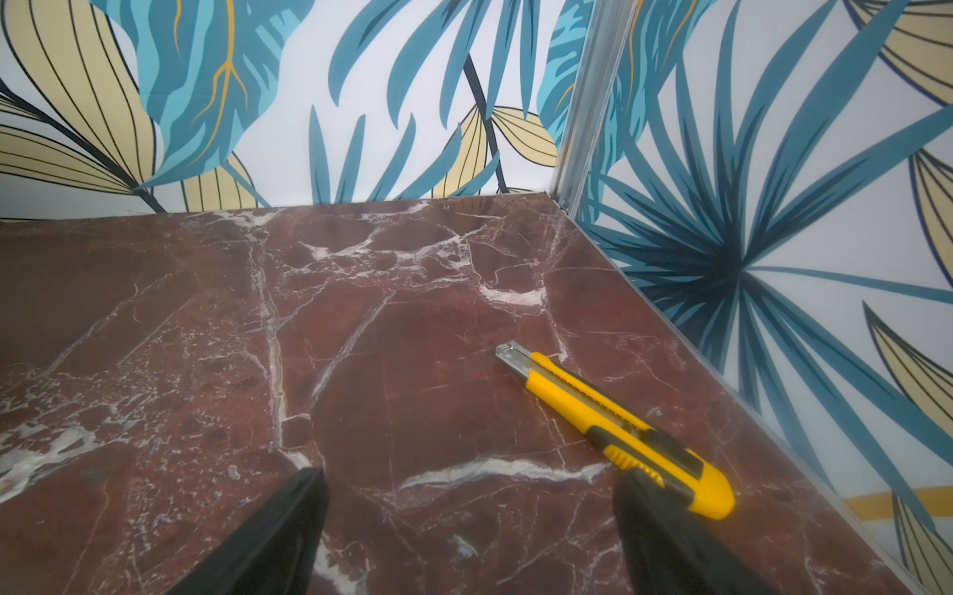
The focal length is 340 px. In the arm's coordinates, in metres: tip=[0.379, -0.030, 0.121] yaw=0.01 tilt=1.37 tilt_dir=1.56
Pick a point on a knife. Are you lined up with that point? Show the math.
Knife: pixel (613, 423)
Where the gripper would land, going straight down: (452, 592)
Error right in the image ≈ 0.100 m
Error up in the image ≈ 0.078 m
Image right, in the arm's axes = (cos(yaw), sin(yaw)) = (cos(0.01), sin(0.01)) = (1.000, 0.010)
Image up, in the arm's axes = (-sin(yaw), cos(yaw)) = (-0.010, 1.000)
Move = error right × image right + error up × image up = 0.100 × (1.000, 0.010) + 0.078 × (-0.010, 1.000) = (0.099, 0.079) m
Target = tip + move = (0.379, -0.030) + (0.099, 0.079) = (0.478, 0.049) m
Length of the move = √(0.099² + 0.079²) = 0.127 m
Lined up (within 0.02 m)? 0.127 ≥ 0.02, so no
